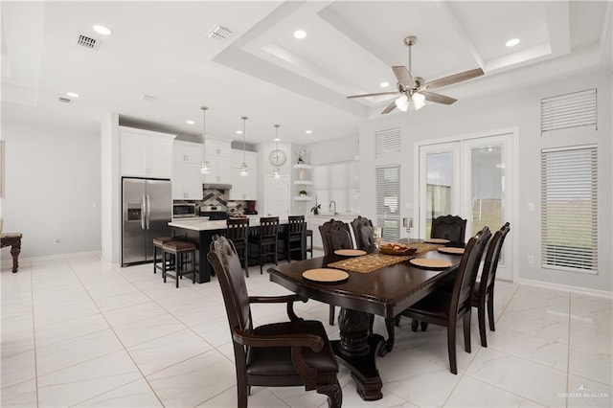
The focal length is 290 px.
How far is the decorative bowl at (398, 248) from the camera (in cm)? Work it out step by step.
Edge pixels: (379, 247), (417, 251)
Actual size ≈ 35.0 cm
Size in the image = √((417 - 379)² + (251 - 247)²) = 38 px
Distance from the camera = focal length · actual size / size in the image = 290 · 35.0 / 38 = 267.1 cm
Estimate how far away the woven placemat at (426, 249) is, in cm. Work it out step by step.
Edge pixels: (413, 247), (438, 245)
Actual size ≈ 26.9 cm
Size in the image = √((438 - 413)² + (247 - 245)²) = 25 px
Distance from the camera = focal length · actual size / size in the image = 290 · 26.9 / 25 = 312.0 cm
